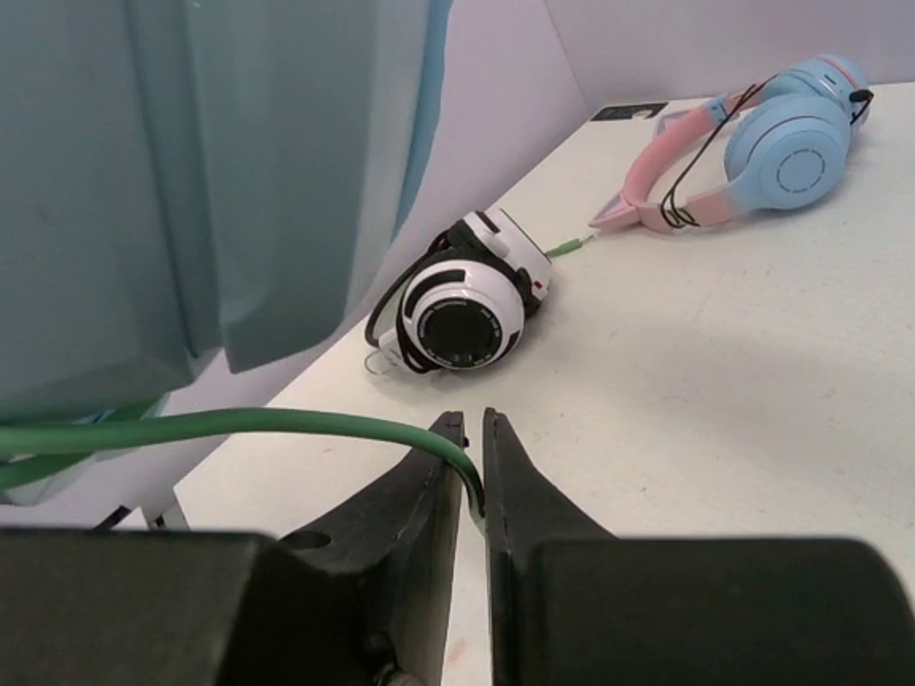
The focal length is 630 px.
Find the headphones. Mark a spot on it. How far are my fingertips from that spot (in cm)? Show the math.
Where the fingertips would meet: at (472, 430), depth: about 14.9 cm
Headphones: at (786, 152), depth: about 44.3 cm
Ahead = object depth - fingertip depth = 44.3 - 14.9 = 29.4 cm
Right of the fingertips: about 21.3 cm
Down from the fingertips: about -16.6 cm
Total distance = sqrt(ahead^2 + right^2 + down^2) = sqrt(29.4^2 + 21.3^2 + (-16.6)^2) = 39.9 cm
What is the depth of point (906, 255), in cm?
40.1
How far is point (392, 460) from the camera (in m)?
0.497
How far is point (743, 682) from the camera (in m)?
0.030
